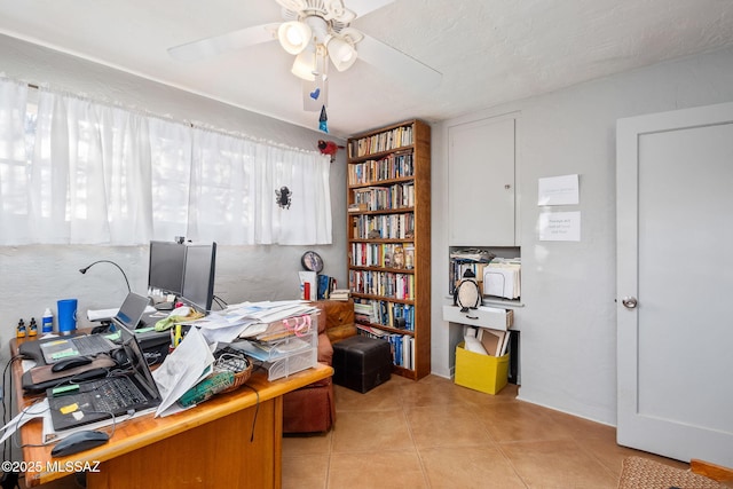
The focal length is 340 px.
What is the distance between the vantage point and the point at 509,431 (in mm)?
2336

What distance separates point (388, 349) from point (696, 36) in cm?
300

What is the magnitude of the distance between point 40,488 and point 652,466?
287 centimetres

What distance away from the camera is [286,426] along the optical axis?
88.2 inches

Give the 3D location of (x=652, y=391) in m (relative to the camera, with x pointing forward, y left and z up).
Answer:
(2.10, -1.78, -0.91)

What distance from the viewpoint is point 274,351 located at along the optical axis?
1334mm

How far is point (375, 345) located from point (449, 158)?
187 centimetres

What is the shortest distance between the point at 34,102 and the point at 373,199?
256cm

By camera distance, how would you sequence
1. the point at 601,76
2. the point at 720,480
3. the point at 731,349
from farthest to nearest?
the point at 601,76 → the point at 731,349 → the point at 720,480

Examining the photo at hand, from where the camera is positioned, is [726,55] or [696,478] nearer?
[696,478]

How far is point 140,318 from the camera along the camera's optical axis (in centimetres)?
166

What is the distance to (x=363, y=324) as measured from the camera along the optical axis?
3.57m

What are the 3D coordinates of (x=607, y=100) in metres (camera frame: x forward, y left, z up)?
(2.38, -1.70, 1.02)

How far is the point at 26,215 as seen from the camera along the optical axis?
1919mm

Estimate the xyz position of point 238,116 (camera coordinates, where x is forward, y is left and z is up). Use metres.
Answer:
(2.89, 1.10, 1.10)

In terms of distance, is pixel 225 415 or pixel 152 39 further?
pixel 152 39

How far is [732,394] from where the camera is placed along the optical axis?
6.19 ft

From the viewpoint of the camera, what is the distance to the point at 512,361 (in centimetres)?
321

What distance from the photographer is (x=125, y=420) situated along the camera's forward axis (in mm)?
1007

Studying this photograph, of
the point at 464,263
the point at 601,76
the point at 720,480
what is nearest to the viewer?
the point at 720,480

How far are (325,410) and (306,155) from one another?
232 centimetres

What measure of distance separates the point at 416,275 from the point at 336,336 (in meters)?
0.95
